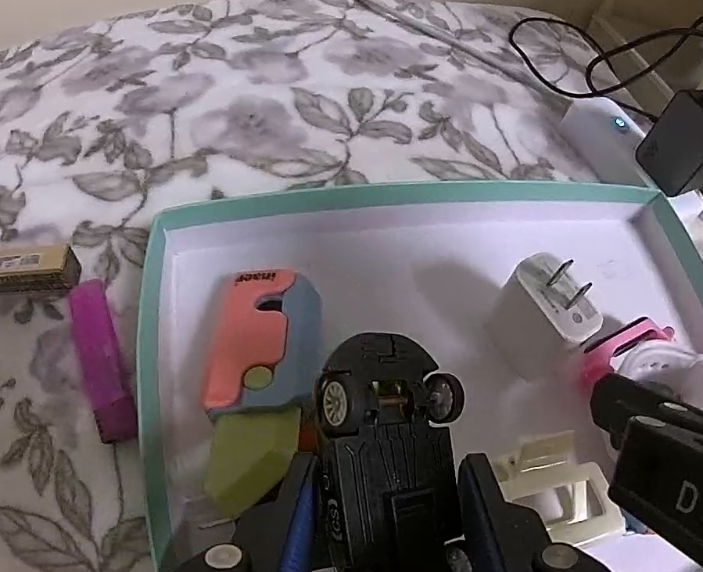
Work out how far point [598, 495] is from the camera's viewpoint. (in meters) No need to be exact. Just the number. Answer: 0.16
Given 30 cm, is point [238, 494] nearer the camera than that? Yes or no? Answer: Yes.
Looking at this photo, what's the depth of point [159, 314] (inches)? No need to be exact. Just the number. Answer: 8
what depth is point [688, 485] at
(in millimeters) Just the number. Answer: 67
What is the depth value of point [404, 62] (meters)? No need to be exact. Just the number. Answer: 0.35
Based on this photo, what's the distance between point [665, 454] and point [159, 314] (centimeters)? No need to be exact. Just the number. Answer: 19
